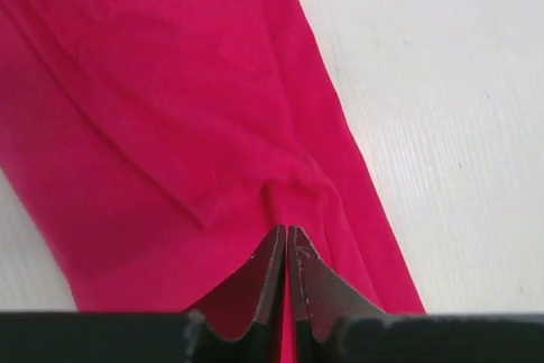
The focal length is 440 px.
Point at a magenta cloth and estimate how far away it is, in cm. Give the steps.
Position in the image: (131, 50)
Opposite edges: (9, 177), (318, 52)
Size in pixels = √((318 - 9)² + (177 - 52)²) = 333 px
Physical size ≈ 16.1 cm
Depth = focal length × physical size / size in pixels = 440 × 16.1 / 333 = 21.3 cm
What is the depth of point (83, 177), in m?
0.199
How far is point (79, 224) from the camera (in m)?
0.201
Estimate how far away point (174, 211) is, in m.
0.210
